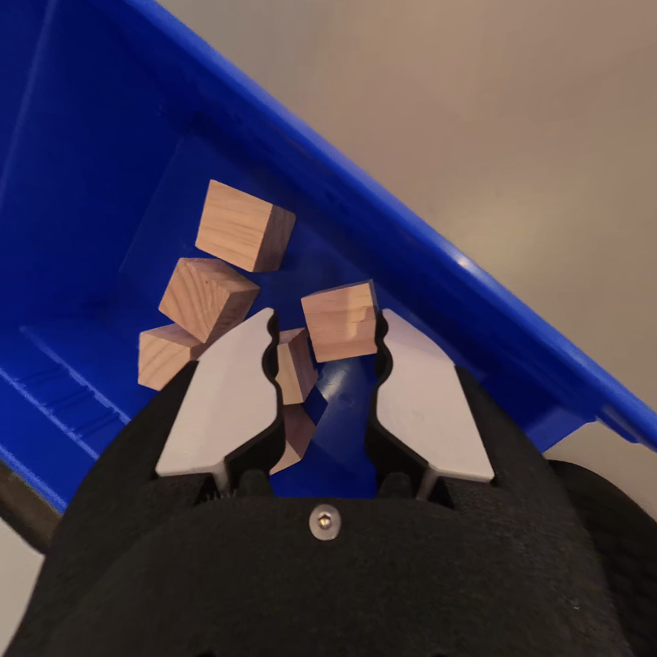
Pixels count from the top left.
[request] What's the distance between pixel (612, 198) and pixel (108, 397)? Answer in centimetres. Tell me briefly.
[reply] ~33.2cm
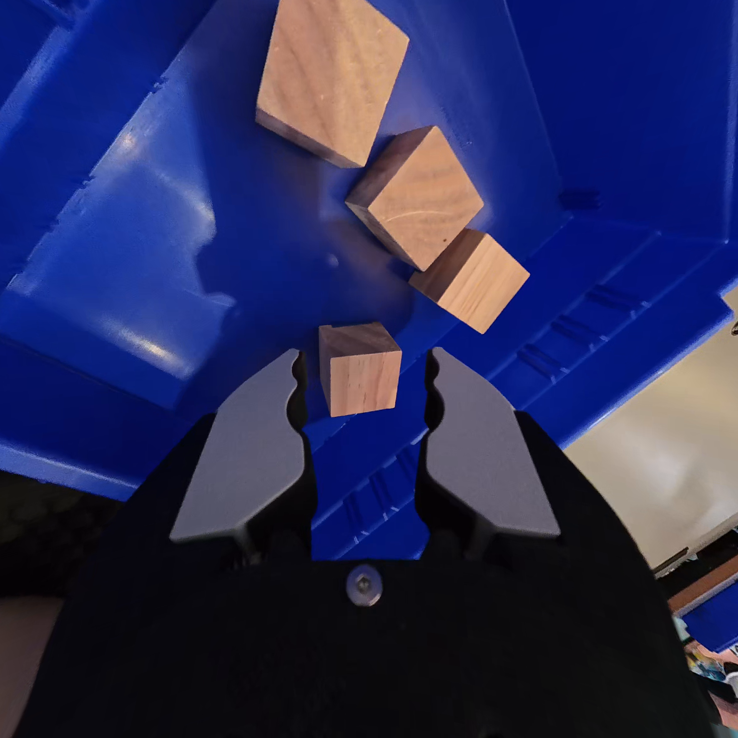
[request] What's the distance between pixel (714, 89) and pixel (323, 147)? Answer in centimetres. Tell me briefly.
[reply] ~13.6cm
